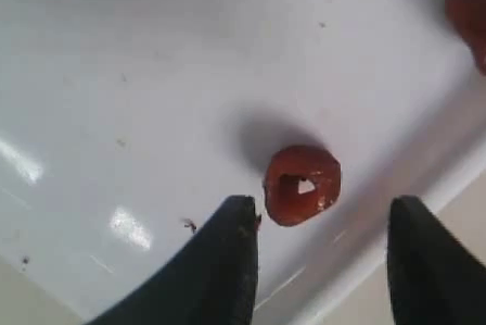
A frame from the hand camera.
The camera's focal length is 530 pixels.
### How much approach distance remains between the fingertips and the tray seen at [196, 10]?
Along the gripper's pointing direction, the tray seen at [196, 10] lies ahead of the fingertips by 54 mm.

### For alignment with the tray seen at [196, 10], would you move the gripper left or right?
Relative to the end effector, the tray seen at [196, 10] falls on the left.

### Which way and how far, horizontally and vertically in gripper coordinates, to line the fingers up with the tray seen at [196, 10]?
To line the gripper up with the tray seen at [196, 10] in its own frame, it should move 35 mm to the left and 38 mm up.

